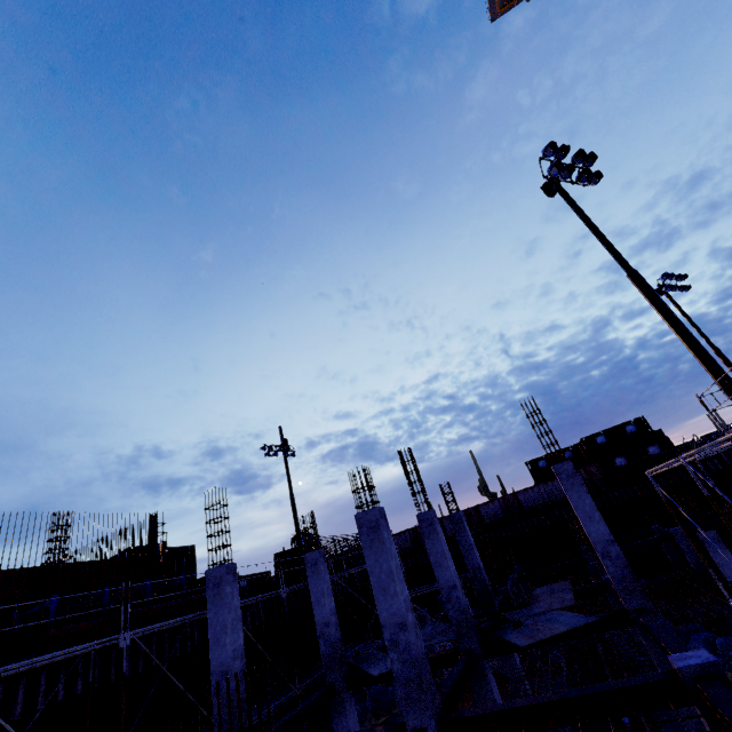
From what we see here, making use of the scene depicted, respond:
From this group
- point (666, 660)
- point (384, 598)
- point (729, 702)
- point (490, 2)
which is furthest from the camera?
point (490, 2)

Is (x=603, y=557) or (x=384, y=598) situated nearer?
(x=384, y=598)

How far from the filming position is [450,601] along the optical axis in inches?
474

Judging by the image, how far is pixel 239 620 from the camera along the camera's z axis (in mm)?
10125

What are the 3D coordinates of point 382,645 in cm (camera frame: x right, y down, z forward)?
(73, 1228, 1608)

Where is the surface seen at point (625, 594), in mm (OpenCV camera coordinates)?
(7277, 6410, 10281)

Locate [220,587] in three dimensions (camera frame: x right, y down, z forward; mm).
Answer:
(-4040, 6132, 10141)

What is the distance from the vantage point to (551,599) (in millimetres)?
14141

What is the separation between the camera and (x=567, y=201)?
1462 cm

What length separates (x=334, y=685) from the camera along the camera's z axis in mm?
12625

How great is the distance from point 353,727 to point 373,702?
22.8 ft

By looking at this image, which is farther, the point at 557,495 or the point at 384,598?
the point at 557,495

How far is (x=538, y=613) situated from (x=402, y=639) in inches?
303

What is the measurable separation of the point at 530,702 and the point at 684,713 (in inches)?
232

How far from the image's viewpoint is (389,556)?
8.58 metres

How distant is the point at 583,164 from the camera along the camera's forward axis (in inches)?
591

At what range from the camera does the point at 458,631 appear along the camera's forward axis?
38.2 ft

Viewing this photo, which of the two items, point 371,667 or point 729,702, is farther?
point 371,667

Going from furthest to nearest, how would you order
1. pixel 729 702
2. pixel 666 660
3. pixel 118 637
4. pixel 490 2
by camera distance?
pixel 490 2 → pixel 118 637 → pixel 666 660 → pixel 729 702

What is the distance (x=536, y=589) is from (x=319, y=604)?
34.2 ft

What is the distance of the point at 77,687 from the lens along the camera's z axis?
11.0 m

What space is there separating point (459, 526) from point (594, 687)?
10805 millimetres

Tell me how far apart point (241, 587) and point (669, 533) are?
3417 centimetres
